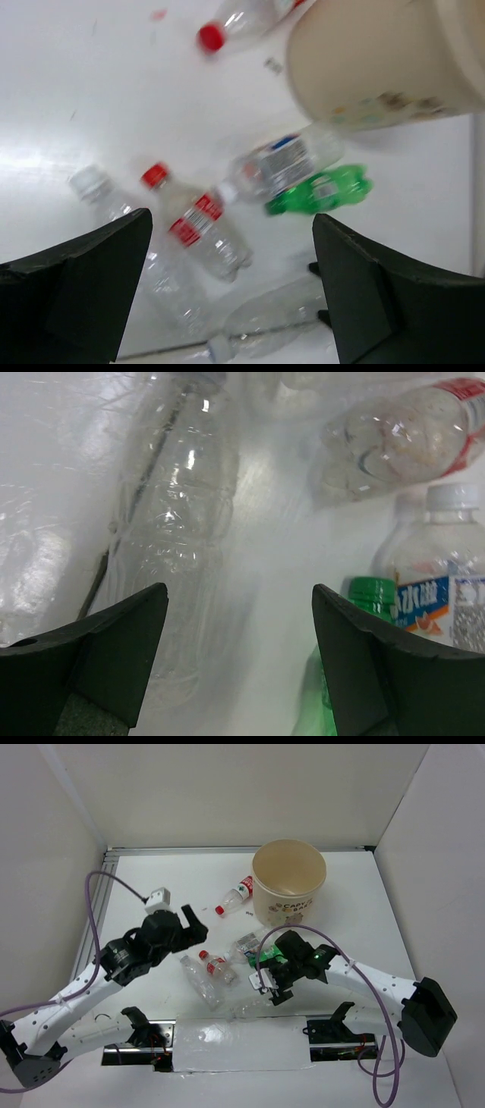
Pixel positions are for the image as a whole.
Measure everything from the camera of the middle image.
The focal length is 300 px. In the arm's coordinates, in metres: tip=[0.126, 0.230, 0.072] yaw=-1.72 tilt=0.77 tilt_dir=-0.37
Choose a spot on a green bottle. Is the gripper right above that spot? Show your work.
Green bottle: at (370, 593)
Spot straight below the gripper: (222, 567)
Error right in the image ≈ 0.104 m
Error up in the image ≈ -0.018 m
Image right, in the arm's axes = (cos(yaw), sin(yaw)) = (cos(-1.72), sin(-1.72)) = (-0.149, -0.989)
Image up, in the arm's axes = (-sin(yaw), cos(yaw)) = (0.989, -0.149)
Move = error right × image right + error up × image up = 0.104 × (-0.149, -0.989) + (-0.018) × (0.989, -0.149) = (-0.033, -0.100) m
New position = tip + move = (0.126, 0.230) + (-0.033, -0.100) = (0.093, 0.130) m
Length of the move = √((-0.033)² + (-0.100)²) = 0.105 m
Lined up (within 0.02 m)? 0.105 ≥ 0.02, so no
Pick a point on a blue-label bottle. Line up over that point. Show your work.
Blue-label bottle: at (435, 599)
Spot straight below the gripper: (222, 567)
Error right in the image ≈ 0.134 m
Error up in the image ≈ -0.017 m
Image right, in the arm's axes = (cos(yaw), sin(yaw)) = (cos(-1.72), sin(-1.72)) = (-0.149, -0.989)
Image up, in the arm's axes = (-sin(yaw), cos(yaw)) = (0.989, -0.149)
Move = error right × image right + error up × image up = 0.134 × (-0.149, -0.989) + (-0.017) × (0.989, -0.149) = (-0.037, -0.130) m
New position = tip + move = (0.126, 0.230) + (-0.037, -0.130) = (0.089, 0.100) m
Length of the move = √((-0.037)² + (-0.130)²) = 0.135 m
Lined up already (within 0.02 m)? 0.135 ≥ 0.02, so no
